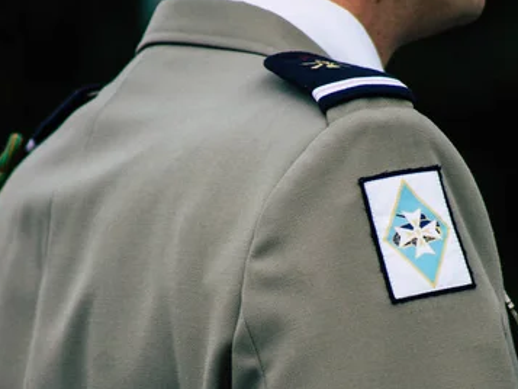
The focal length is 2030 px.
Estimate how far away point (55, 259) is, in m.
1.340
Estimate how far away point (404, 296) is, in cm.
119.6
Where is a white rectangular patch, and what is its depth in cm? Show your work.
Pixel: (415, 234)
Endpoints: (393, 172), (437, 293)
Size in pixels = sqrt((437 - 393)^2 + (293 - 172)^2) = 129 px
Actual size ≈ 7.7 cm
Distance from the camera = focal length * actual size / size in pixels = 2030 * 7.7 / 129 = 121.2 cm
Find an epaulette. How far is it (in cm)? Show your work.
Pixel: (334, 79)
Endpoints: (266, 64), (412, 95)
Size in pixels = sqrt((412 - 266)^2 + (95 - 64)^2) = 149 px
Actual size ≈ 9.2 cm
Distance from the camera = focal length * actual size / size in pixels = 2030 * 9.2 / 149 = 125.3 cm
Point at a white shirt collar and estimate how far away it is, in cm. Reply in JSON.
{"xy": [288, 7], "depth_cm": 136.2}
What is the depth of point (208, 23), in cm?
138.5
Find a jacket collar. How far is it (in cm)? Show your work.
Pixel: (224, 28)
Endpoints: (151, 19), (322, 50)
Size in pixels = sqrt((322 - 151)^2 + (50 - 19)^2) = 174 px
Actual size ≈ 11.8 cm
Distance from the camera = focal length * actual size / size in pixels = 2030 * 11.8 / 174 = 137.7 cm
